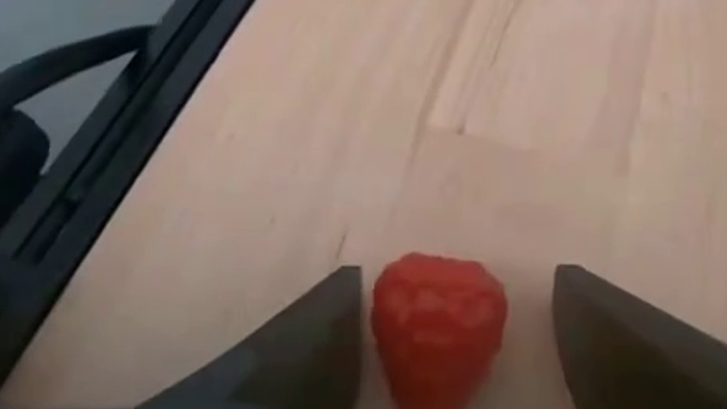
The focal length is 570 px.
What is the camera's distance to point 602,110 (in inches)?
4.46

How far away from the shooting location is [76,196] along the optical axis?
110 mm

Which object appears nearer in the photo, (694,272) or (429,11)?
(694,272)

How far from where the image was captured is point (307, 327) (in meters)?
0.080

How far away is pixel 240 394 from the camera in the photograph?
0.062 m

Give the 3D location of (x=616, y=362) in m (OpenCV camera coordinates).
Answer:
(0.036, 0.022, 0.078)

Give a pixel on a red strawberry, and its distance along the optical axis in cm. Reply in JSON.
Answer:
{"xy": [438, 332], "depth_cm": 8.2}

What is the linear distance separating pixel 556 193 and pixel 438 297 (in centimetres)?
3.8

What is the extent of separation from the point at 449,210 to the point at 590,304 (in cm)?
3.0

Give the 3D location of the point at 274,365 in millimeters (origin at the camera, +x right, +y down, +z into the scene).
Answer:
(-10, 19, 69)

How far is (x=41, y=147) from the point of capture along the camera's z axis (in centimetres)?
11.7

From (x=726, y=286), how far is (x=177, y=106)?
0.359 feet

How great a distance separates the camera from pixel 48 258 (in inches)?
4.11

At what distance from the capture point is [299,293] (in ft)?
0.323

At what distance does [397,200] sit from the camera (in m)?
0.105

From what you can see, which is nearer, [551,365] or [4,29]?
[551,365]

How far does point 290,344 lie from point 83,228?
0.179 feet
